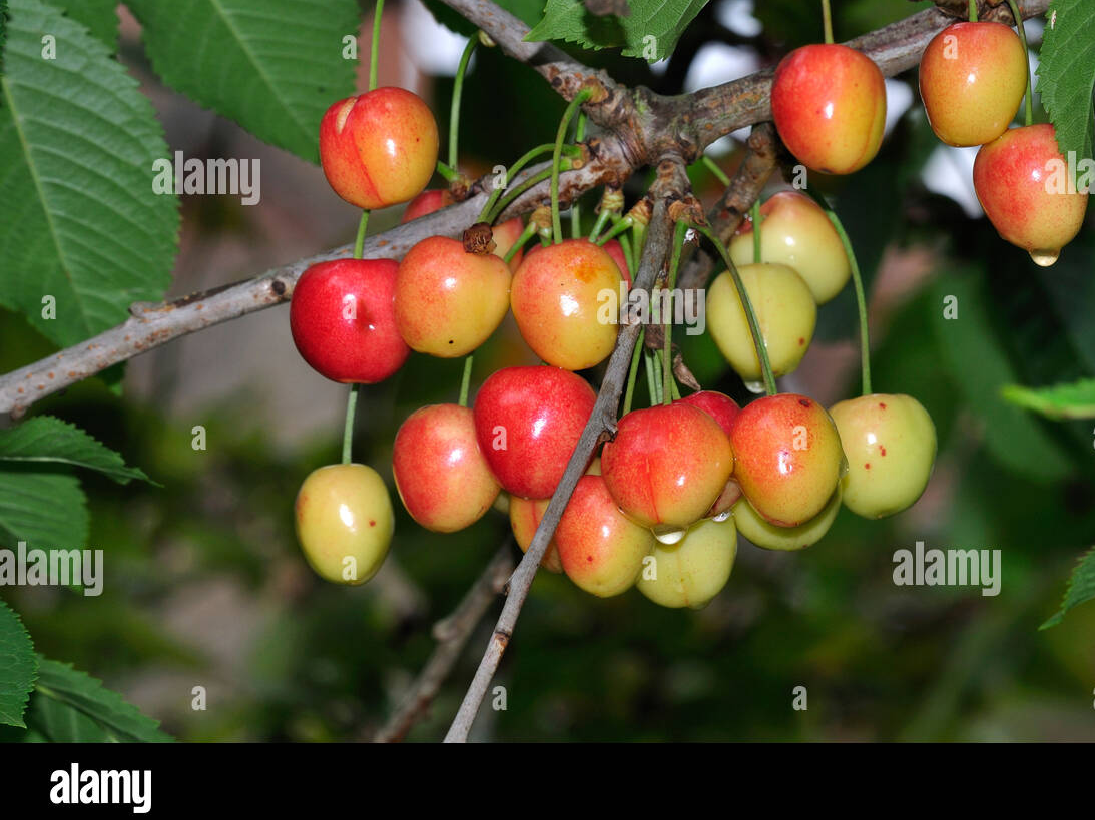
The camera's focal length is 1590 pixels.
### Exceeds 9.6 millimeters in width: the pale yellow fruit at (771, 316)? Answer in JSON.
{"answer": true}

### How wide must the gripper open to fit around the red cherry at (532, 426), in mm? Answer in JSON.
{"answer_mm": 21}

